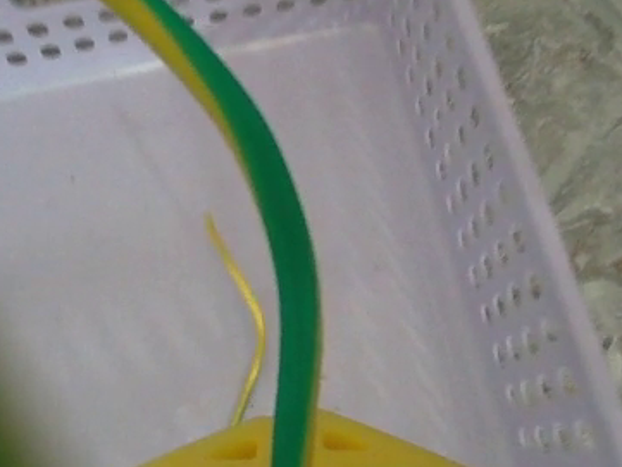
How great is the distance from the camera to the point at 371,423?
256 mm

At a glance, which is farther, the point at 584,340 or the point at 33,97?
the point at 33,97

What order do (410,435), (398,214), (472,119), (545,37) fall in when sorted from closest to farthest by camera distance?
(472,119) → (410,435) → (398,214) → (545,37)

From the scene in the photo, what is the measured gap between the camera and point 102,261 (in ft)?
0.894

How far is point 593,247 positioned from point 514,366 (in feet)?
0.251

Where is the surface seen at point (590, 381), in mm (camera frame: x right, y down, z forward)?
(75, 40, 186)

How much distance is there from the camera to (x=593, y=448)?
192 mm

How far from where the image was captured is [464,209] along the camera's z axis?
25.5 cm

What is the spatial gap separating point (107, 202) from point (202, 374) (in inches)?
3.25

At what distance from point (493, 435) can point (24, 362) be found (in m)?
0.180

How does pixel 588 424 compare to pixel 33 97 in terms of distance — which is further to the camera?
pixel 33 97

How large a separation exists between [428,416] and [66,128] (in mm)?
192

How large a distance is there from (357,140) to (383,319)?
0.077m

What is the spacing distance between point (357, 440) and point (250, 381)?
0.588 feet

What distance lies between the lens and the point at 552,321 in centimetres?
20.1

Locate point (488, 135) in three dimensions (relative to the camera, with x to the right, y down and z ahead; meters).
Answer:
(0.058, -0.032, 0.221)

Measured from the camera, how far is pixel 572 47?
12.27 inches

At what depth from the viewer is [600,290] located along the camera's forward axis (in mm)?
277

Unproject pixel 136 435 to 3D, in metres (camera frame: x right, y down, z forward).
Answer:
(-0.065, 0.075, 0.253)

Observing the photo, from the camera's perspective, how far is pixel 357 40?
11.89 inches

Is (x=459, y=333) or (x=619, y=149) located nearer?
(x=459, y=333)

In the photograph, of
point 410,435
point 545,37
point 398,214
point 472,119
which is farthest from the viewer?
point 545,37

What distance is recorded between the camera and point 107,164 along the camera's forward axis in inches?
11.21
